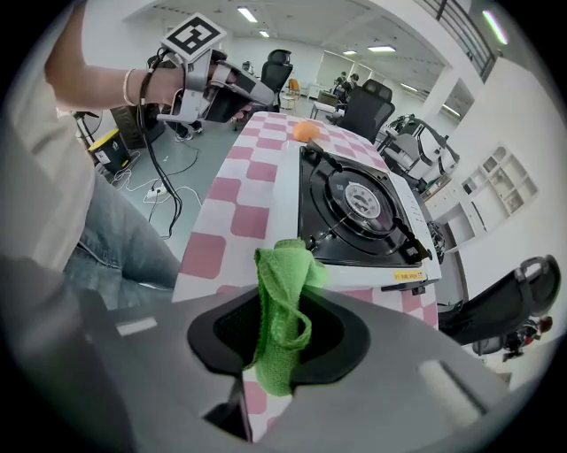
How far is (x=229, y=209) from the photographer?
9.45 inches

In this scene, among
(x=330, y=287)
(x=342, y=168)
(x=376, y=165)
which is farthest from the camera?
(x=376, y=165)

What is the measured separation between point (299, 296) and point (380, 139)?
3140mm

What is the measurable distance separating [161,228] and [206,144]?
50.32 inches

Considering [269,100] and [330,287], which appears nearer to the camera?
[330,287]

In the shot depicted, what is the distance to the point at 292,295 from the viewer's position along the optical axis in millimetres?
76

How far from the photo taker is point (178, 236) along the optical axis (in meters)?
0.884

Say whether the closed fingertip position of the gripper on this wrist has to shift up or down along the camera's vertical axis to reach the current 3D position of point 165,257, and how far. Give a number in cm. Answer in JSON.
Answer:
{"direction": "down", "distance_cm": 5.5}

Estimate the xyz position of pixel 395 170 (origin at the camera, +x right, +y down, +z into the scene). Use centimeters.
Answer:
(191.9, -86.5, 177.8)

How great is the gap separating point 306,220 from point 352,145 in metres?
0.523

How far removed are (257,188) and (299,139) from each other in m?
0.248

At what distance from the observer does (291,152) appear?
22.2 cm

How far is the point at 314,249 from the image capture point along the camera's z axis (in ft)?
0.461

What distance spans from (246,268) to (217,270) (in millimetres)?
45

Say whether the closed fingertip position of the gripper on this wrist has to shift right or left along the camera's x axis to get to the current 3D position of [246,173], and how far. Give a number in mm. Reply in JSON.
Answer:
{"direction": "left", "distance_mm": 74}

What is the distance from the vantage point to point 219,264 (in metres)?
0.189

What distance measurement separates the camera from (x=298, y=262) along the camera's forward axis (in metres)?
0.083

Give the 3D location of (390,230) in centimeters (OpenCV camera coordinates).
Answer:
(15.9, 1.4, 16.5)

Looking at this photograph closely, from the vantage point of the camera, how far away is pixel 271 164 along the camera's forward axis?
0.322m

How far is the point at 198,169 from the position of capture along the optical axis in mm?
1273

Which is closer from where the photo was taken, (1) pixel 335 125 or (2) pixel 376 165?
(2) pixel 376 165

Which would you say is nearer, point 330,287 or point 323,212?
point 330,287

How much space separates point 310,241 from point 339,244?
37 mm

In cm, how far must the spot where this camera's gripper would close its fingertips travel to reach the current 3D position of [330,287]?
6.5

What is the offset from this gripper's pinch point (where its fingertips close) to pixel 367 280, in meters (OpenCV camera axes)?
(0.105, 0.016, 0.025)

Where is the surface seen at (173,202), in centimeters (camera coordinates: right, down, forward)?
(-99.8, -17.5, 102.0)

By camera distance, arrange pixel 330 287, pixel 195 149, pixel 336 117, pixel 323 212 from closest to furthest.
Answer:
pixel 330 287, pixel 323 212, pixel 336 117, pixel 195 149
